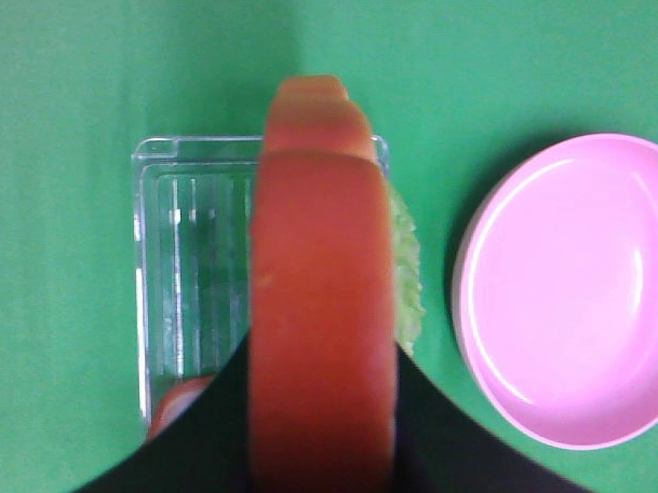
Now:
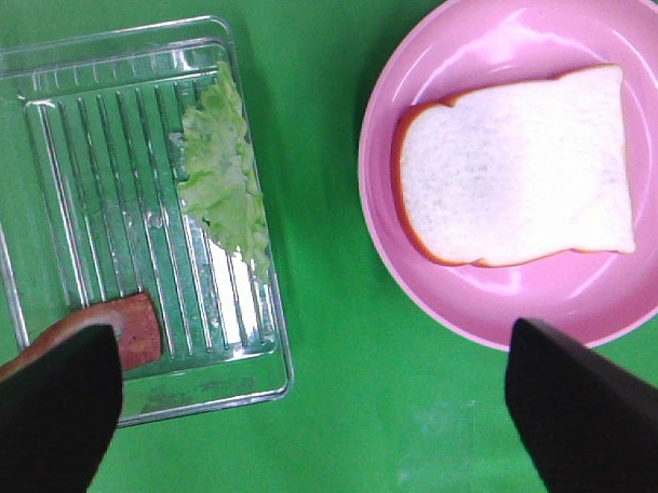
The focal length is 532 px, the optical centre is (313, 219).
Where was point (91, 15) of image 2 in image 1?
[235, 107]
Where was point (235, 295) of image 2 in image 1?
hidden
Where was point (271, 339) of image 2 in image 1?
hidden
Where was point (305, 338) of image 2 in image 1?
hidden
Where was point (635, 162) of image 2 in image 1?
[649, 298]
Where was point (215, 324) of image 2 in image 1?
hidden
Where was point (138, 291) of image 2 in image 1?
hidden
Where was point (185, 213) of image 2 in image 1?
hidden
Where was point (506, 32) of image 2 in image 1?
[573, 182]
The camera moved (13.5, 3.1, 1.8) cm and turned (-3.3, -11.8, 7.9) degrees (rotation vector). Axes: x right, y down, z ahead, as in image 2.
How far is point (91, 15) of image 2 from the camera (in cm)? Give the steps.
In image 1: (235, 107)
Lens distortion: small
Without the rotation = (235, 107) rotated by (3.3, 11.8, -7.9) degrees = (328, 80)
Shift in x = 328 - 91 = 237 px
Pixels from centre = 328 - 313 = 15 px
Depth = (focal length × move right - pixels from centre × move ahead) / shift = (532 × 13.5 - 15 × 1.8) / 237 = (7182 - 27) / 237 = 7155 / 237 = 30.2 cm
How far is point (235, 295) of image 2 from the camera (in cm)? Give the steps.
In image 1: hidden, so can't triangulate
Depth by eye ≈ 32.2 cm
